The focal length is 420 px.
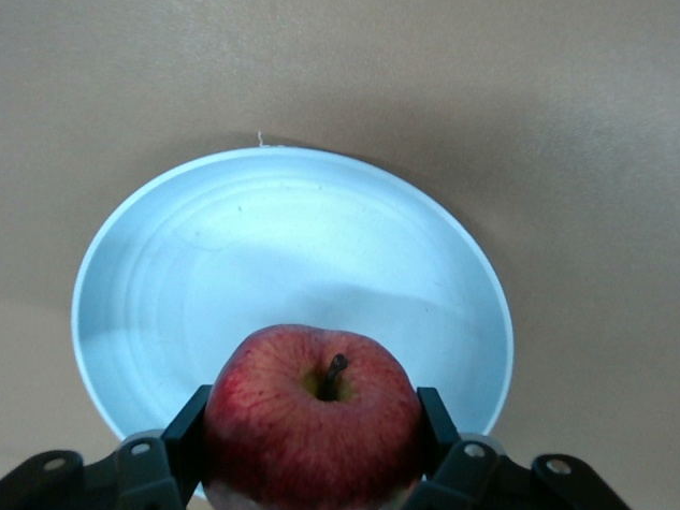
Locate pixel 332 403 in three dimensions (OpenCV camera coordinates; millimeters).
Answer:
(-2, 45, 125)

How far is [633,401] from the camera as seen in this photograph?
0.22 metres

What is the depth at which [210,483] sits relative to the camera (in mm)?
118

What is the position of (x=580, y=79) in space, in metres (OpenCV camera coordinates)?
(0.098, -0.071, 0.167)

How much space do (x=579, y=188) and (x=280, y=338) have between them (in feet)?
0.48

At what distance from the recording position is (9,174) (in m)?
0.19

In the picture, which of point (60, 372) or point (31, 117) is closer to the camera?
point (31, 117)

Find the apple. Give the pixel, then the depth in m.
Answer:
(315, 427), 0.113 m

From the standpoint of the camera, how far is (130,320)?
0.658 feet

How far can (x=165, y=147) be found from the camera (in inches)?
7.26

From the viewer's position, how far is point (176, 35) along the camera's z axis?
16.8cm

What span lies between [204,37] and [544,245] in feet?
0.57

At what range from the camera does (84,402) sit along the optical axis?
0.24 m

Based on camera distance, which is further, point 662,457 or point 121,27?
point 662,457

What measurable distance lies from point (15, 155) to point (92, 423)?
0.513ft

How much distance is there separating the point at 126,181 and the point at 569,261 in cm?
21.1

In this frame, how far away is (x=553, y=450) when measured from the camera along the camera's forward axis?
0.783 feet

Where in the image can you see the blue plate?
(159,256)

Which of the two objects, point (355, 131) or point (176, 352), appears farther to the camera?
point (176, 352)
